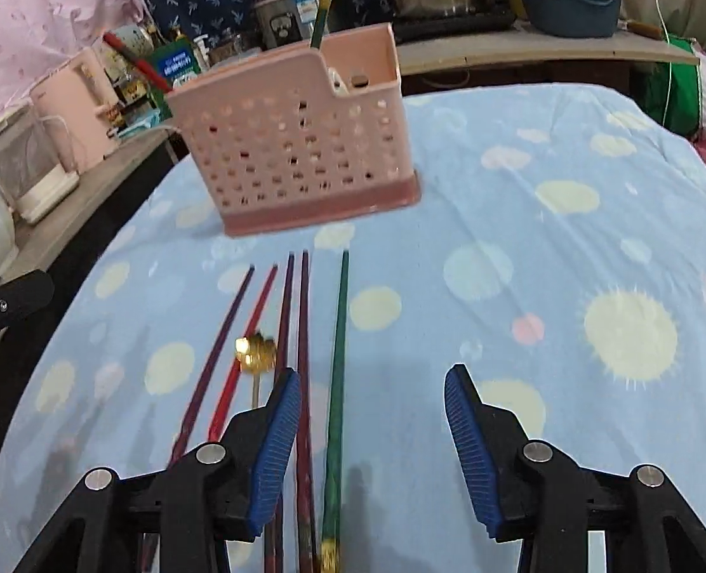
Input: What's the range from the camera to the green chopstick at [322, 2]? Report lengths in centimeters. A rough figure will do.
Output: That's 21 centimeters.
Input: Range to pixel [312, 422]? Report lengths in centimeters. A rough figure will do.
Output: Its depth is about 20 centimeters.
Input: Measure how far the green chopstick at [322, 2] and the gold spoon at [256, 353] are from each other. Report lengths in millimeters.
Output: ~229 millimeters
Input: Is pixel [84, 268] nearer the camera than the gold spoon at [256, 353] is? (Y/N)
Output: N
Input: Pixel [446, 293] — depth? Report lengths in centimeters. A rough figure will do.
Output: The camera is 24 centimeters from pixel [446, 293].
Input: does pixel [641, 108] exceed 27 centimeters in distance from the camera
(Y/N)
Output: Y
